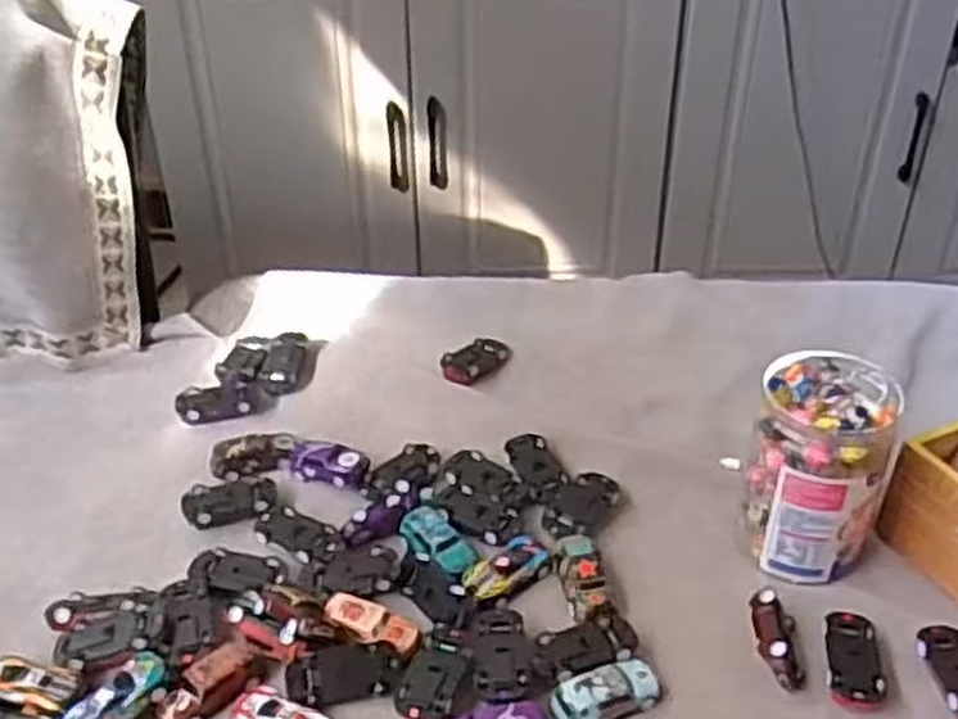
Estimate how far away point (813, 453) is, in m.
0.60
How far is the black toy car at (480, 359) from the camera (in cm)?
83.8
